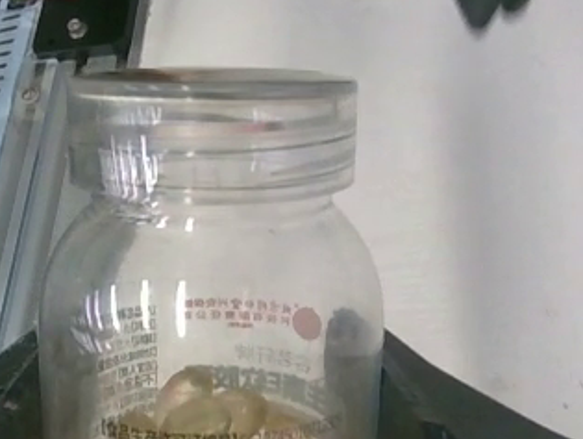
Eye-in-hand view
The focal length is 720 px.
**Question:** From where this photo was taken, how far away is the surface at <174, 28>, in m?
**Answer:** About 0.468m.

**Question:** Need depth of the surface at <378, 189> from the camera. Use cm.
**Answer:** Roughly 38.7cm.

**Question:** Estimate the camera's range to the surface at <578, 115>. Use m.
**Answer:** Depth: 0.386m.

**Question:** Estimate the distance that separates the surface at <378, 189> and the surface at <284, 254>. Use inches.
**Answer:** Roughly 12.1in.

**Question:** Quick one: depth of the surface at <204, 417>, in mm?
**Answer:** About 83mm.

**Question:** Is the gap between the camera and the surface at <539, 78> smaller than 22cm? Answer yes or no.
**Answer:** No

